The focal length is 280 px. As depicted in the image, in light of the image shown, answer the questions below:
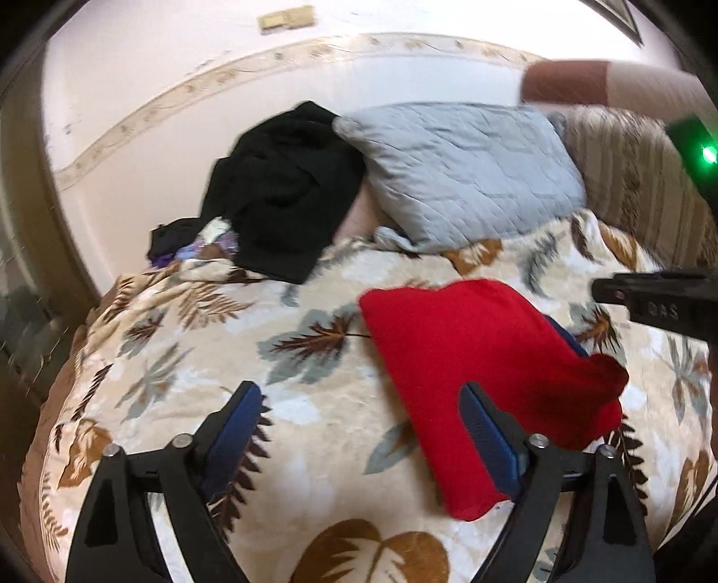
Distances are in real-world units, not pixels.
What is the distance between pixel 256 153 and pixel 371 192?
326mm

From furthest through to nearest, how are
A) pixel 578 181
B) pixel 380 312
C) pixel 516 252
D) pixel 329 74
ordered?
pixel 329 74
pixel 578 181
pixel 516 252
pixel 380 312

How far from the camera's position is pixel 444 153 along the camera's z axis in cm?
46.0

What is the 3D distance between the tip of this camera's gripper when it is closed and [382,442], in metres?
0.133

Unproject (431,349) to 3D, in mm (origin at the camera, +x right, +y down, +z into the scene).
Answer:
(67, 37, 243)

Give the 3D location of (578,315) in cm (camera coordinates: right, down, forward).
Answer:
(31.8, 1.0, 30.3)

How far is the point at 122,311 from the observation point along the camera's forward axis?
46.7 centimetres

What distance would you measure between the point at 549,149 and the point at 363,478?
78.9 centimetres

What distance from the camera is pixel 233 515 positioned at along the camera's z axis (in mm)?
174

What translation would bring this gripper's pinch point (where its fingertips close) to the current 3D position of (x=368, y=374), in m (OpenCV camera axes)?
(0.011, 0.037, 0.166)

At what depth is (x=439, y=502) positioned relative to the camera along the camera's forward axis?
17.3 cm

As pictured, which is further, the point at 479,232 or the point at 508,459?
the point at 479,232

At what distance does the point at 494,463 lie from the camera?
0.240ft

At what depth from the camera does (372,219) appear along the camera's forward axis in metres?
0.573

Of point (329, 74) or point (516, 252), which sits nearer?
point (516, 252)

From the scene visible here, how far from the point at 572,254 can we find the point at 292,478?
58.0cm

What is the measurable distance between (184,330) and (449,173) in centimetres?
54.8

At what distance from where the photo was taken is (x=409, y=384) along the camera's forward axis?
0.743ft

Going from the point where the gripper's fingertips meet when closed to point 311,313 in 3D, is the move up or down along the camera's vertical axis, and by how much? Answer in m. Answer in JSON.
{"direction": "up", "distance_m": 0.028}

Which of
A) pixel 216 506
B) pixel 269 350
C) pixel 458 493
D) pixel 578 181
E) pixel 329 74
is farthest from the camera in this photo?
pixel 329 74

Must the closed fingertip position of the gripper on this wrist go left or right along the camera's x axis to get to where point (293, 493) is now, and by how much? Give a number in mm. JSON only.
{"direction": "left", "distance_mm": 56}

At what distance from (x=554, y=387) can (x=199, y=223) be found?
2.889ft

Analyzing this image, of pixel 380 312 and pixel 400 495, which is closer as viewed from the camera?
pixel 400 495

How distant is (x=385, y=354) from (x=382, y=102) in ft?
2.658

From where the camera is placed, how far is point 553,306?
32.7 centimetres

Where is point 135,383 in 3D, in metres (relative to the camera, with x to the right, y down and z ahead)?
(-0.345, 0.116, 0.311)

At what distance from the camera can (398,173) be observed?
455mm
